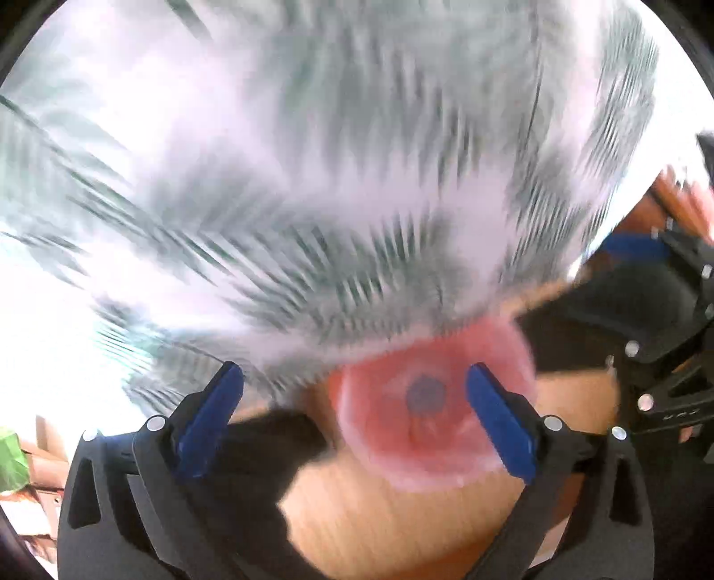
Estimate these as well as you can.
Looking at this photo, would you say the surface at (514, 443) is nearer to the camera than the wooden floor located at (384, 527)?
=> Yes
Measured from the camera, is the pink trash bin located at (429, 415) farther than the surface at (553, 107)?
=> Yes
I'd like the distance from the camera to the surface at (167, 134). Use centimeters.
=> 5.3 cm
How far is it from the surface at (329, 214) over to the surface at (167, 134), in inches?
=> 2.7 in
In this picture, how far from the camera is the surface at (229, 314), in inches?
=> 5.6 in
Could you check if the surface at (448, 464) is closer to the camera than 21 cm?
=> No
